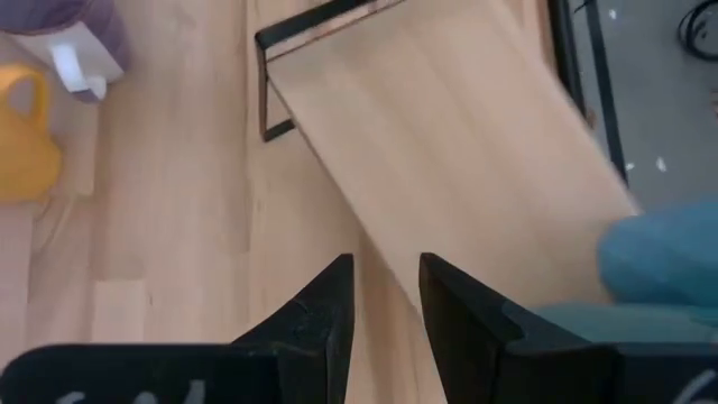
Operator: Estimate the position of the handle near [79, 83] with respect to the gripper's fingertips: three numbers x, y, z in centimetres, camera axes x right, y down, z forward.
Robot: -22.5, -11.2, 16.9
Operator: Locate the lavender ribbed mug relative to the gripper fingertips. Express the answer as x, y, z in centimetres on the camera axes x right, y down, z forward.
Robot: -22.0, -14.6, 15.3
